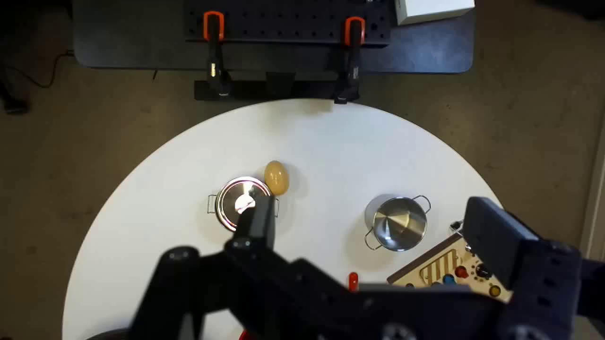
Is the claim 'the steel pot at pixel (395, 215) is not on the right side of the photo' correct? Answer in JSON. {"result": "no"}
To bring the steel pot at pixel (395, 215) to the middle of the view, should the viewport pan right or left? Answer in JSON. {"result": "right"}
